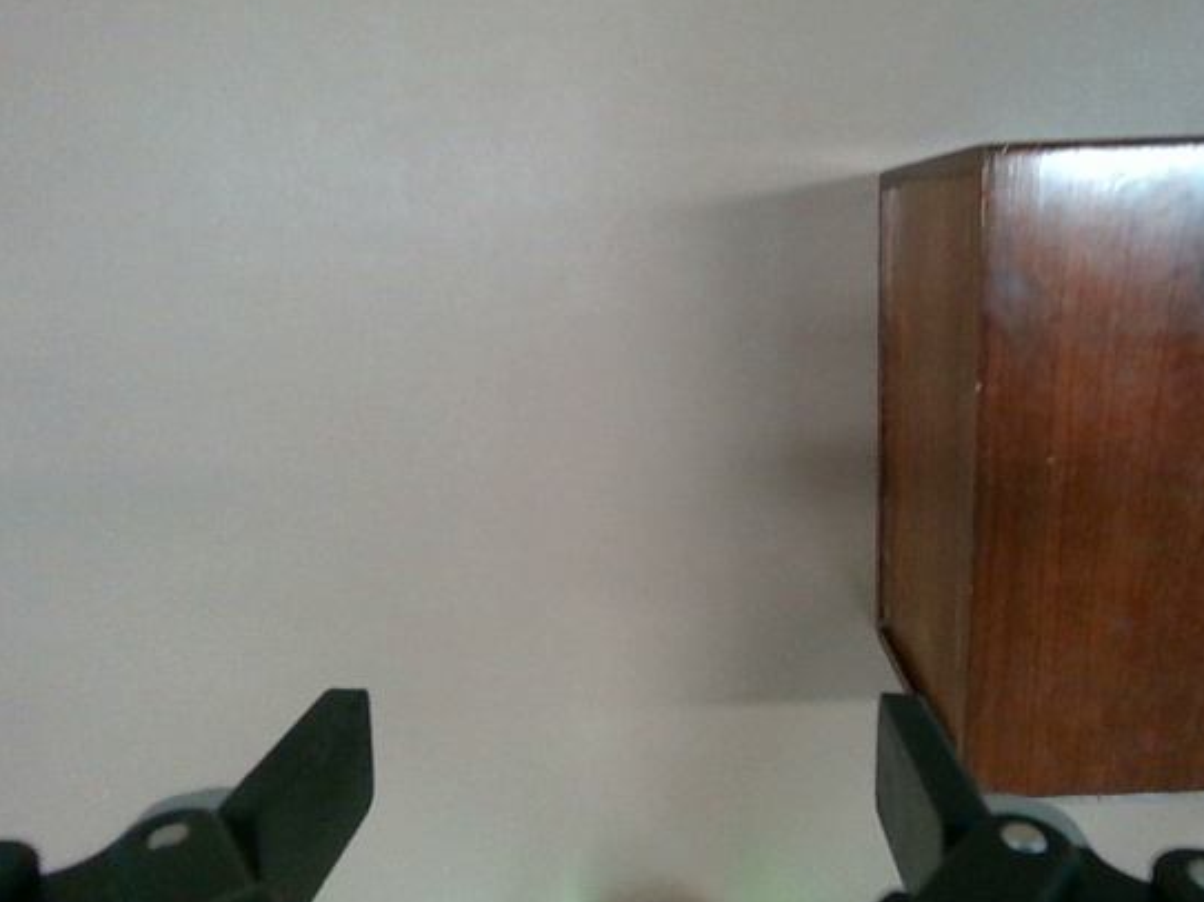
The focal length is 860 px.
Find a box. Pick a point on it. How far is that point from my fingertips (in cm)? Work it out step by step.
Where the fingertips would meet: pixel (623, 739), depth ≈ 16.4 cm
Box: pixel (1158, 449), depth ≈ 42.8 cm
Ahead = object depth - fingertip depth = 42.8 - 16.4 = 26.4 cm
Right of the fingertips ≈ 25.1 cm
Down from the fingertips ≈ -4.4 cm
Distance = √(ahead² + right² + down²) = √(26.4² + 25.1² + (-4.4)²) = 36.7 cm
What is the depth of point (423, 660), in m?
0.69
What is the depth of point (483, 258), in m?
0.62
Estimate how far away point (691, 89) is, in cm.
59.7
